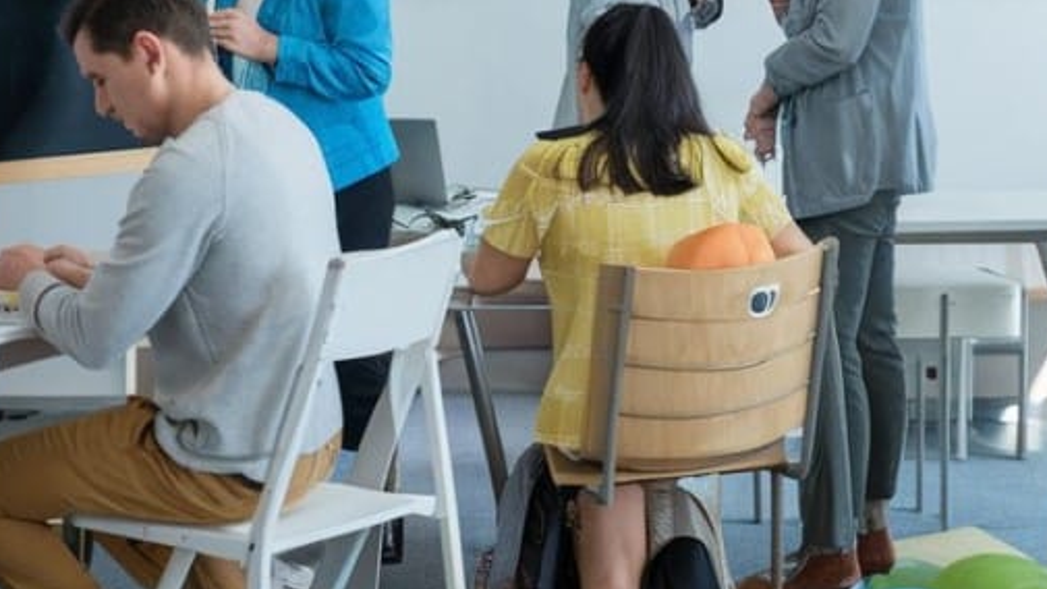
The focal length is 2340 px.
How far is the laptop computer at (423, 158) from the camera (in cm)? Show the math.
Edge pixels: (415, 118), (425, 209)
True span ≈ 19.9 cm
Span in pixels = √((425 − 415)² + (209 − 118)²) = 92 px
Distance from the camera = focal length × true span / span in pixels = 2340 × 19.9 / 92 = 506.2 cm
